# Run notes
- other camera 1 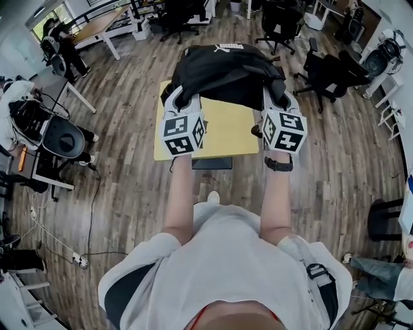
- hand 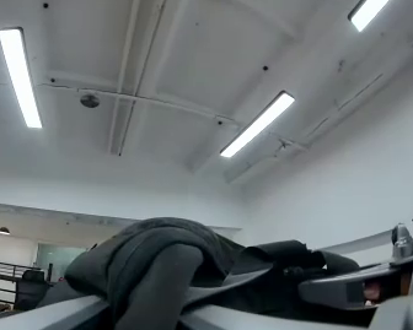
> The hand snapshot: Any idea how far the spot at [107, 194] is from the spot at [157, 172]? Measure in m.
1.16
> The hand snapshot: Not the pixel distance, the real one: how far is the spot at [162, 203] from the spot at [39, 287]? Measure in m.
2.55
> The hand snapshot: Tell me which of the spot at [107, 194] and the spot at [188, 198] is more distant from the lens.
spot at [188, 198]
